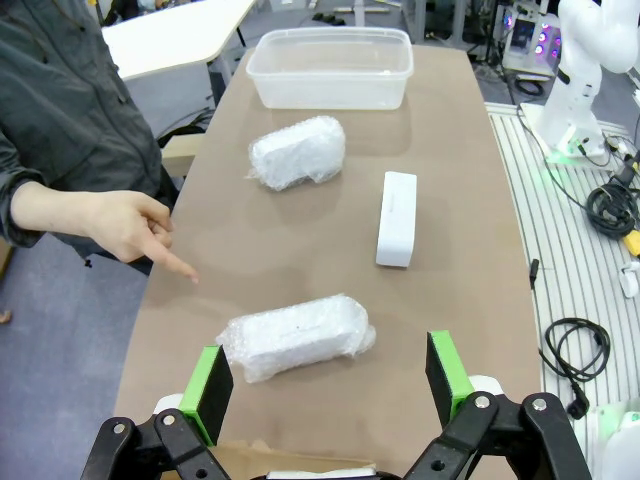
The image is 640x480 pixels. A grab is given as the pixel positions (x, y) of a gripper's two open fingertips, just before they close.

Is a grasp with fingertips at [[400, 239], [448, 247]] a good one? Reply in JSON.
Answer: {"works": false, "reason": "finger_hits_object"}

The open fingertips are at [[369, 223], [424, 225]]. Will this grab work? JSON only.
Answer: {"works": true}

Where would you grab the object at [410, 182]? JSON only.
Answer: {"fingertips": [[374, 215], [419, 220]]}

